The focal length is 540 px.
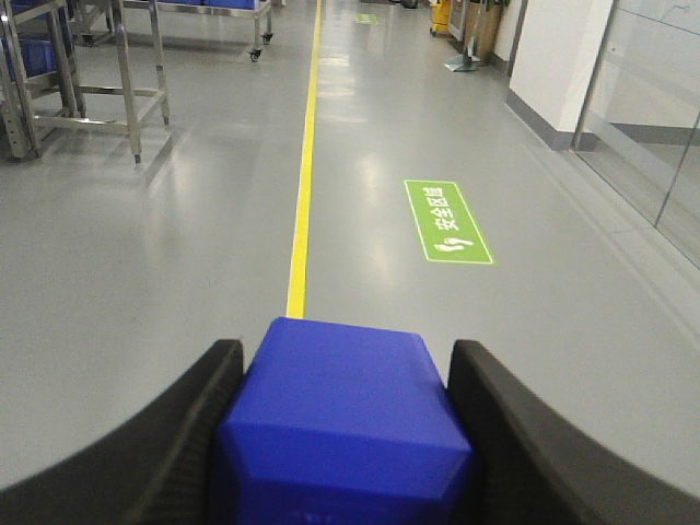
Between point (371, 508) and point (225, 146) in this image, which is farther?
point (225, 146)

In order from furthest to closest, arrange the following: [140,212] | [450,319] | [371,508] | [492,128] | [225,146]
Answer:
1. [492,128]
2. [225,146]
3. [140,212]
4. [450,319]
5. [371,508]

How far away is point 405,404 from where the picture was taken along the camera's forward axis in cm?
10.9

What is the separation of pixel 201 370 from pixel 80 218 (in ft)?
7.492

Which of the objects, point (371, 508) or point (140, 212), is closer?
point (371, 508)

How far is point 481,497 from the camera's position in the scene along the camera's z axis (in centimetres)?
9.2

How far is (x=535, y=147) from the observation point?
3267 millimetres

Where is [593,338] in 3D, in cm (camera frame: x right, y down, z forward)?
(77.3, 30.1, 173.9)

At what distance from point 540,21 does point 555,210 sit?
60.88 inches

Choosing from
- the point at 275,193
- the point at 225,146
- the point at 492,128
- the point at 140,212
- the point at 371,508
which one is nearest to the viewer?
the point at 371,508

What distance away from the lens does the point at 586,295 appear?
194.3 cm

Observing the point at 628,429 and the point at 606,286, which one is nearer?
the point at 628,429

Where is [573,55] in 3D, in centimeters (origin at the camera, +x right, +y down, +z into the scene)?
(123.1, -104.4, 301.5)

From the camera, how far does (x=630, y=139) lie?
270.0 centimetres

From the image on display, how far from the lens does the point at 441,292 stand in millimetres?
1886

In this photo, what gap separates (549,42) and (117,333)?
116.02 inches

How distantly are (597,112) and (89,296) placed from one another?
8.814 feet

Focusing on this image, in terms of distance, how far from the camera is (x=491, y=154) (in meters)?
3.101

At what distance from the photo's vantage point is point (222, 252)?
6.566 ft

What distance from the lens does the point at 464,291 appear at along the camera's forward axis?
1903mm

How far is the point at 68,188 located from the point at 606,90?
8.887ft

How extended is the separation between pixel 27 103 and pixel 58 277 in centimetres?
112.8

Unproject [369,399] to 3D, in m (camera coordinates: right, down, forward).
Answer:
(0.004, 0.031, 0.108)
